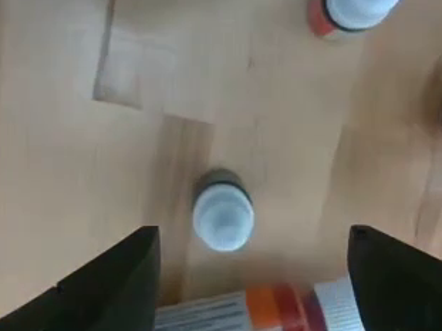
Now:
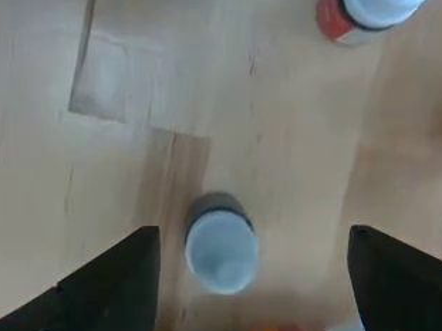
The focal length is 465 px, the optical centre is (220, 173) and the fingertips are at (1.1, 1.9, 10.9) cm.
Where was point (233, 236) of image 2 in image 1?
[233, 206]
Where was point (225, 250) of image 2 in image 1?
[226, 217]
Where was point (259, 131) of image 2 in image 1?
[256, 116]
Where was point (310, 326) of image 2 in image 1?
[299, 285]
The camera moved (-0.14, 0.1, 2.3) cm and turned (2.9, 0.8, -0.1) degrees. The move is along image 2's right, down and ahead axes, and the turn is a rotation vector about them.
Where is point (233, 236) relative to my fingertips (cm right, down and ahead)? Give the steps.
Same point in image 1: (233, 206)
Lens distortion: small
Without the rotation = (233, 206) rotated by (-2.9, -0.8, 0.1) degrees = (226, 230)
Parallax in x = 226 - 233 = -7 px, too small to triangulate
Depth ~ 10.7 cm
Right of the camera = (x - centre x) * depth / focal length = (233 - 220) * 10.7 / 465 = 0.3 cm
Down from the camera = (y - centre y) * depth / focal length = (236 - 173) * 10.7 / 465 = 1.4 cm
From the fingertips = (right, down, depth) - fingertips = (0.3, 1.4, 10.7) - (1.1, 1.9, 10.9) = (-0.8, -0.5, -0.2) cm
Is that point where the fingertips would close? yes
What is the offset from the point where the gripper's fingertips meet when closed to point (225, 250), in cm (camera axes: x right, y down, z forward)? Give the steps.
Same point in image 1: (226, 217)
Lens distortion: small
Without the rotation = (226, 217) rotated by (-2.9, -0.8, 0.1) degrees = (219, 241)
Parallax in y = 241 - 250 = -9 px, too small to triangulate
Depth ~ 10.4 cm
Right of the camera = (x - centre x) * depth / focal length = (225 - 220) * 10.4 / 465 = 0.1 cm
Down from the camera = (y - centre y) * depth / focal length = (250 - 173) * 10.4 / 465 = 1.7 cm
From the fingertips = (right, down, depth) - fingertips = (0.1, 1.7, 10.4) - (1.1, 1.9, 10.9) = (-1.0, -0.2, -0.5) cm
Is that point where the fingertips would close? yes
